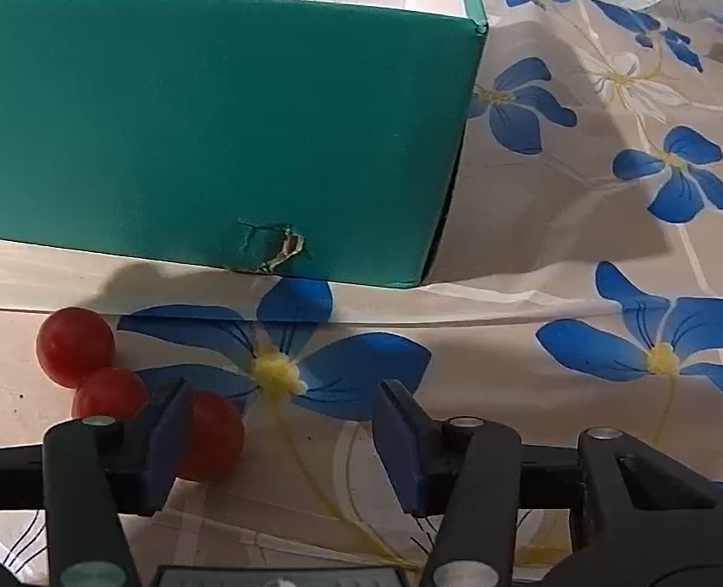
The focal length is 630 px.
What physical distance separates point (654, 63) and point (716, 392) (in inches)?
11.69

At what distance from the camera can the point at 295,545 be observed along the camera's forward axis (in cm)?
16.8

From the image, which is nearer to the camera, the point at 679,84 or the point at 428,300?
the point at 428,300

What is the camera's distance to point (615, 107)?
0.36m

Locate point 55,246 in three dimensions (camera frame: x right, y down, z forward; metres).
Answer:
(-0.119, -0.017, 0.226)

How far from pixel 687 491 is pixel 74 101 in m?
0.19

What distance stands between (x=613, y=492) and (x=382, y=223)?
0.15 meters

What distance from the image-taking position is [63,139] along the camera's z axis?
7.30 inches

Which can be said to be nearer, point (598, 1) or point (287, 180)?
point (287, 180)

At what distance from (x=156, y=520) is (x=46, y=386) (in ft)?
0.20

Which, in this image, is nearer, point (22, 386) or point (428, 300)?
point (22, 386)

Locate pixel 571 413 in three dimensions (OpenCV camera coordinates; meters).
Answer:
(0.074, 0.042, 0.209)

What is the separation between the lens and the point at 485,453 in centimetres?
8.9

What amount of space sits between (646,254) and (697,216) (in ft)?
0.18

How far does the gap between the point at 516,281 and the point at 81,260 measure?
17.0cm

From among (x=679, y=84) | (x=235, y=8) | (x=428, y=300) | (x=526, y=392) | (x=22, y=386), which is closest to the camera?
(x=235, y=8)

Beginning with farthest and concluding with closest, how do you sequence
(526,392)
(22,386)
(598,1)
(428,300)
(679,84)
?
(598,1)
(679,84)
(428,300)
(526,392)
(22,386)

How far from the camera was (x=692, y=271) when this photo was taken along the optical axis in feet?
0.88

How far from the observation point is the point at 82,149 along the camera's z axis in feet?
0.62

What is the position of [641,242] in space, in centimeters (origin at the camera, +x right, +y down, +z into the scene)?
(13.2, -2.2, 27.6)

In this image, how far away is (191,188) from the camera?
0.20 m

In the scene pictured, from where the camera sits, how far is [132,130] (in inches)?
7.23

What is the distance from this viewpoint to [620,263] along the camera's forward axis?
0.26 m
